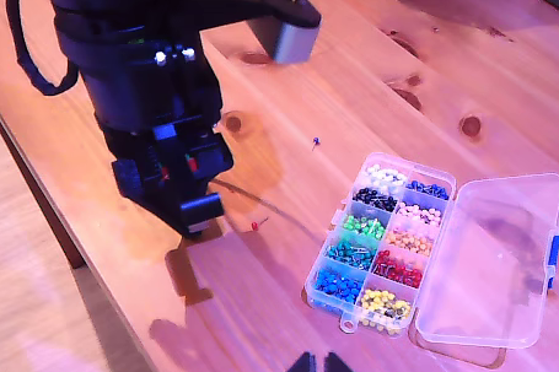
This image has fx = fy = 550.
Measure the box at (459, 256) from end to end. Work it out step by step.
Physical span ≈ 13.2 cm
Endpoints: (325, 241), (554, 268)
Span in the image = √((554 − 325)² + (268 − 241)²) = 231 px
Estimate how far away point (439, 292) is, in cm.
34.2
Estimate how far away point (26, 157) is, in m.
0.397
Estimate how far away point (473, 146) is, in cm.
42.2
